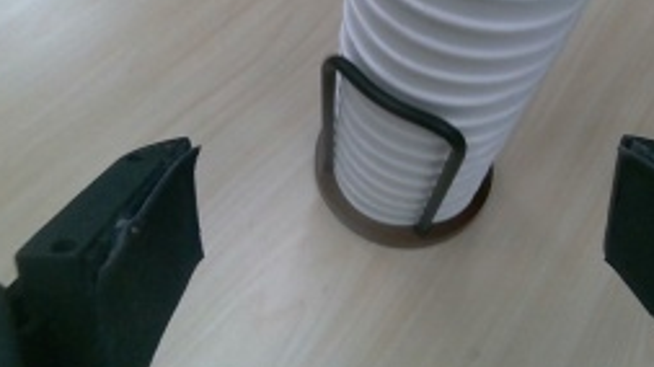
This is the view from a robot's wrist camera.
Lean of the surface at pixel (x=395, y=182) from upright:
2°
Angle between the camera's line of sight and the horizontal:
63°
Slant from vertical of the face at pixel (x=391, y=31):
4°
